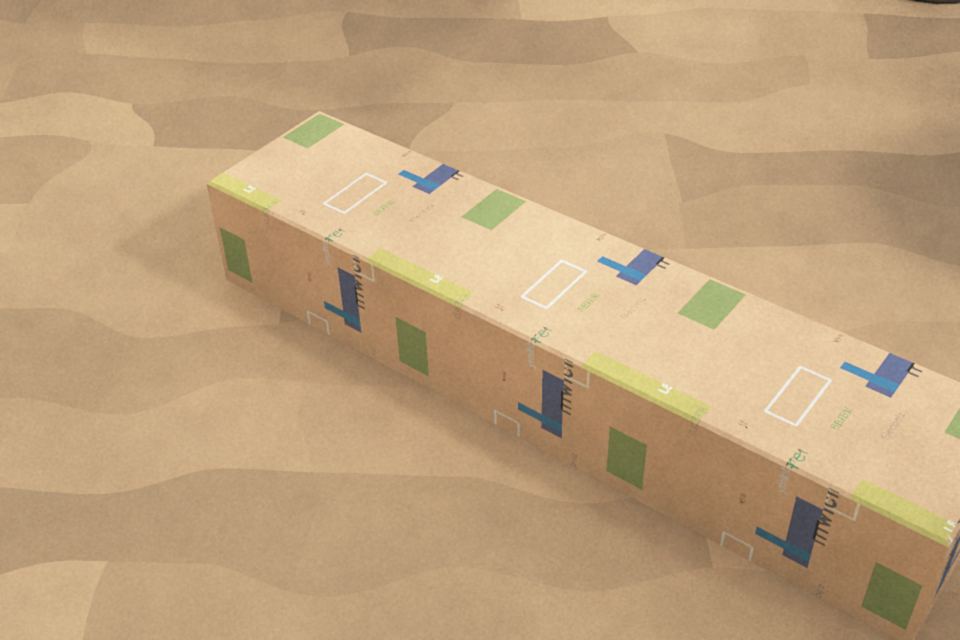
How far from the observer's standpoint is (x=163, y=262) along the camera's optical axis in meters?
0.35

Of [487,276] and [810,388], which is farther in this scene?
[487,276]

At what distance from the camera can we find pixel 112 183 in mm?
379

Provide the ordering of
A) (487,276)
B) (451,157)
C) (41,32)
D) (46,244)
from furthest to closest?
(41,32) → (451,157) → (46,244) → (487,276)

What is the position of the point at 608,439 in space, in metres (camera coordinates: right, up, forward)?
(0.029, -0.027, 0.272)

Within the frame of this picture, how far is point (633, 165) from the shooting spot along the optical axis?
1.249 feet

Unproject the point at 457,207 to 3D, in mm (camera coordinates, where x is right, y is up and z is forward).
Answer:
(-6, 29, 307)

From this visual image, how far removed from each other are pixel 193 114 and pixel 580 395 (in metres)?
0.20

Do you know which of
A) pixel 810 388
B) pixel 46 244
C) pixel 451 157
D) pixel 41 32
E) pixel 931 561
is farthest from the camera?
pixel 41 32

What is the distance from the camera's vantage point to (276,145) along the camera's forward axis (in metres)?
0.33

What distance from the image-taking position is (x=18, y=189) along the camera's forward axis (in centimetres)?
37.7

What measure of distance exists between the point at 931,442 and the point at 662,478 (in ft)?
0.19

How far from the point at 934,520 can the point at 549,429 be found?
3.54 inches

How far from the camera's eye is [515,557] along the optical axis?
0.27 meters

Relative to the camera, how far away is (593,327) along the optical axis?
27.2cm

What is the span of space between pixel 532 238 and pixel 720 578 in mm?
93

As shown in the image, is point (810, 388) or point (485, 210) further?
point (485, 210)

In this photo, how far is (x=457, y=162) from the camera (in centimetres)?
38.4

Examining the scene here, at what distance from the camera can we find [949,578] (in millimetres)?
261

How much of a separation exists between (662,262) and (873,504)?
0.08m

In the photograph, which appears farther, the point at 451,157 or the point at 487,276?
the point at 451,157

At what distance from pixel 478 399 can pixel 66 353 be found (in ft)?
0.37

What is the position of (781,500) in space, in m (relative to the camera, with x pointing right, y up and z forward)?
(0.062, -0.037, 0.247)
